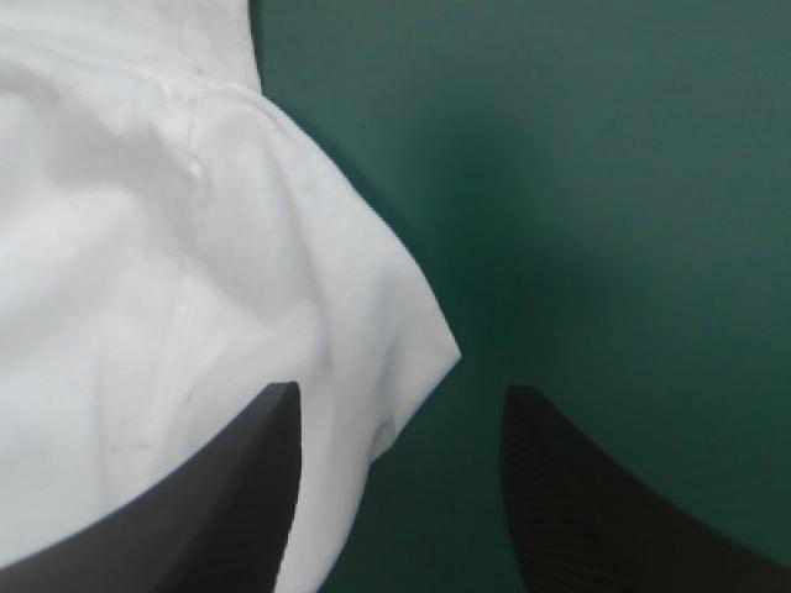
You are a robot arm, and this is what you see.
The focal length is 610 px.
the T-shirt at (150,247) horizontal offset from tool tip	0.076m to the left.
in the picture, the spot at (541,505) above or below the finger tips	Below.
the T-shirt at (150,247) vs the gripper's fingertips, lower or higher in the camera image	Higher.
